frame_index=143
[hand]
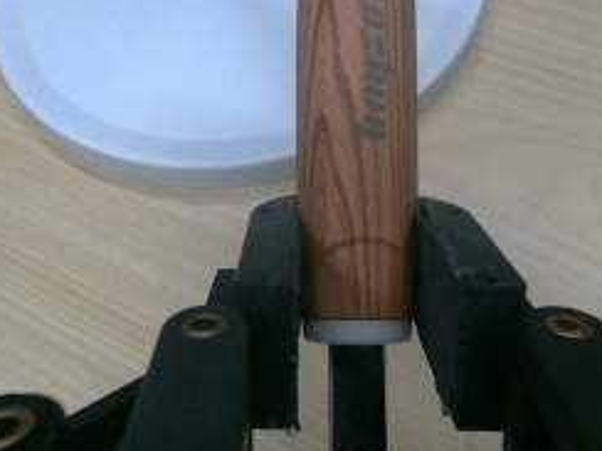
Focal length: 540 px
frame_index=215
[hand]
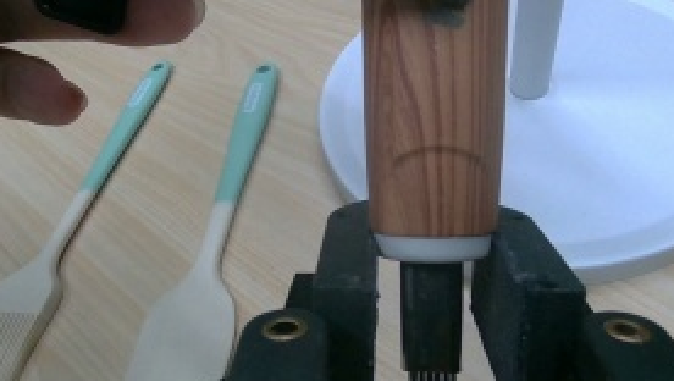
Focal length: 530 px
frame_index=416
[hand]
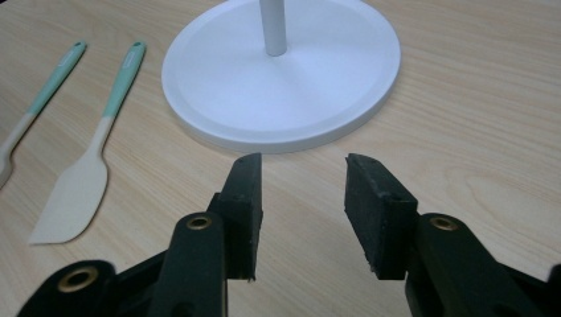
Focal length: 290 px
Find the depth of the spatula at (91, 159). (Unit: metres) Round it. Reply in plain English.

It's about 0.22 m away.

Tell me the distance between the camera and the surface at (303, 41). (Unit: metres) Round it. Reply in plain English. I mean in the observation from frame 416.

I'd say 0.26 m.

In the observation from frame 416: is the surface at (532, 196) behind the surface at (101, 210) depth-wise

No.

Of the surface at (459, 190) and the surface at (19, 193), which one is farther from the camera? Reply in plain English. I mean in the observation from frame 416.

The surface at (19, 193) is the more distant one.

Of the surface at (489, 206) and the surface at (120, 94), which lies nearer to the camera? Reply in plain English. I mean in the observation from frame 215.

Closer: the surface at (489, 206)

